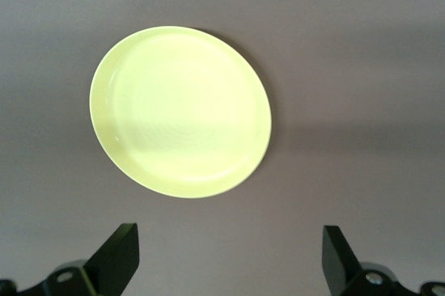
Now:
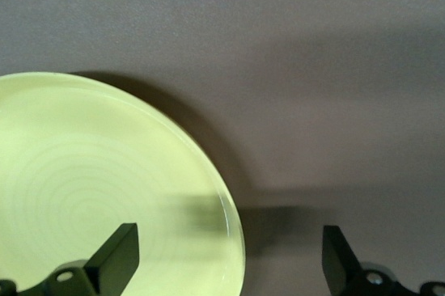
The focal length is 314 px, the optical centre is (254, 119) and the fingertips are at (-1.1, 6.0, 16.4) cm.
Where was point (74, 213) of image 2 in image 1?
[172, 106]
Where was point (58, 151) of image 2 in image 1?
[171, 70]
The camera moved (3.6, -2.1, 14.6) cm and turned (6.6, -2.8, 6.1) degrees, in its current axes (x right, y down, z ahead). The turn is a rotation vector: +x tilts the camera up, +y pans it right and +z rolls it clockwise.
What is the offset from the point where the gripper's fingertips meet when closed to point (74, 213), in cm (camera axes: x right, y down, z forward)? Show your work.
In image 1: (172, 106)
Lens distortion: small
Without the rotation = (172, 106) rotated by (-6.6, 2.8, -6.1) degrees = (189, 150)
Disparity in x = 189 - 74 = 115 px
Pixels from centre = 189 - 254 = -65 px
Depth = (focal length * move right - pixels from centre * move ahead) / disparity = (314 * 3.6 - (-65) * 14.6) / 115 = (1130.4 - (-949)) / 115 = 2079.4 / 115 = 18.1 cm
Right of the camera = (x - centre x) * depth / focal length = (74 - 254) * 18.1 / 314 = -10.4 cm
Down from the camera = (y - centre y) * depth / focal length = (213 - 119) * 18.1 / 314 = 5.4 cm
Offset = (right, down, depth) - fingertips = (-10.4, 5.4, 18.1) - (-1.1, 6.0, 16.4) = (-9.3, -0.6, 1.7) cm
Between the fingers? no
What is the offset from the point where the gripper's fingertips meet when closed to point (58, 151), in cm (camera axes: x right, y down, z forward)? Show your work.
In image 1: (171, 70)
Lens distortion: small
Without the rotation = (171, 70) rotated by (-6.6, 2.8, -6.1) degrees = (185, 115)
Disparity in x = 185 - 58 = 127 px
Pixels from centre = 185 - 254 = -69 px
Depth = (focal length * move right - pixels from centre * move ahead) / disparity = (314 * 3.6 - (-69) * 14.6) / 127 = (1130.4 - (-1007.4)) / 127 = 2137.8 / 127 = 16.8 cm
Right of the camera: about -10.6 cm
Down from the camera: about 1.8 cm
Offset = (right, down, depth) - fingertips = (-10.6, 1.8, 16.8) - (-1.1, 6.0, 16.4) = (-9.5, -4.2, 0.4) cm
Between the fingers? no
